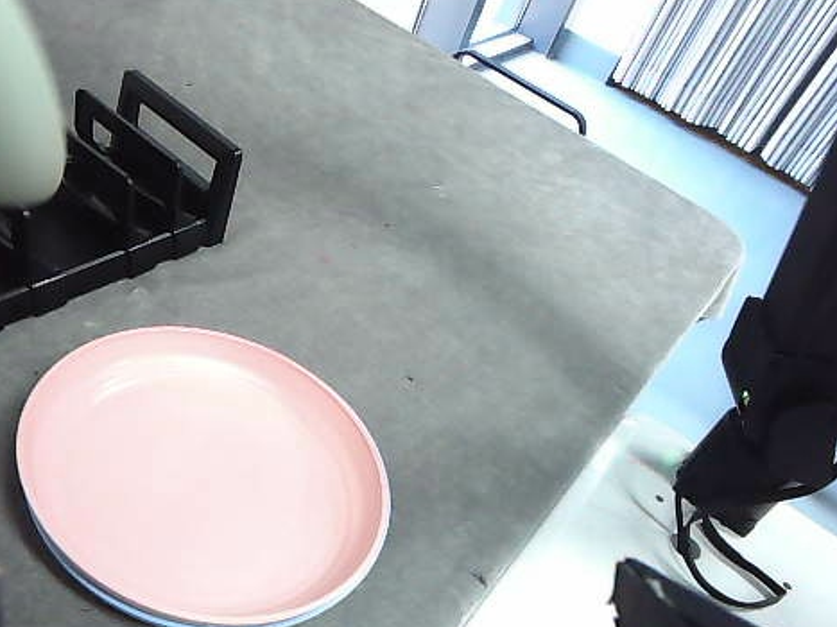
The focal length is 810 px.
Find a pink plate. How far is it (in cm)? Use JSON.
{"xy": [201, 477], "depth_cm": 46.3}
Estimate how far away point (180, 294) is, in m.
0.581
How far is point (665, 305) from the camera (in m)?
0.754
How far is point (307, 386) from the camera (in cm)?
51.1
